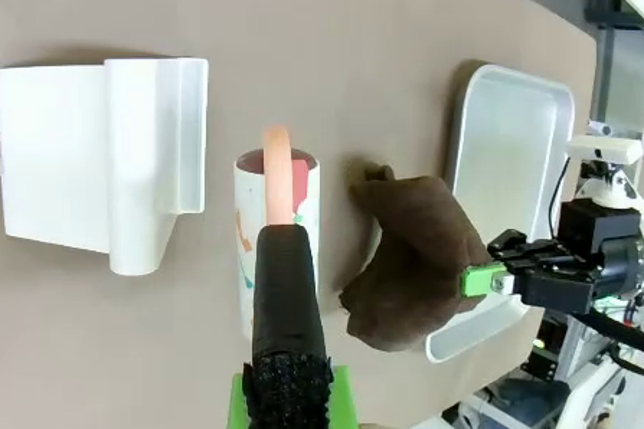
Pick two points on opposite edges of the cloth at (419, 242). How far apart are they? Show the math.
Physical size ~ 14.3 cm
Opposite edges: (408, 347), (426, 178)
Apparent size = sqrt((426 - 408)**2 + (347 - 178)**2) = 170 px
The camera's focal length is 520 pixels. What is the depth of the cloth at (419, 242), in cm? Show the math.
Distance from the camera = focal length * physical size / apparent size = 520 * 14.3 / 170 = 43.7 cm
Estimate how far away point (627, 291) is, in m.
0.380
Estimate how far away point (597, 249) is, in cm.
37.4
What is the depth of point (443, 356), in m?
0.632
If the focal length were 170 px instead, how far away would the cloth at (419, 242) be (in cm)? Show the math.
Distance from the camera = focal length * physical size / apparent size = 170 * 14.3 / 170 = 14.3 cm
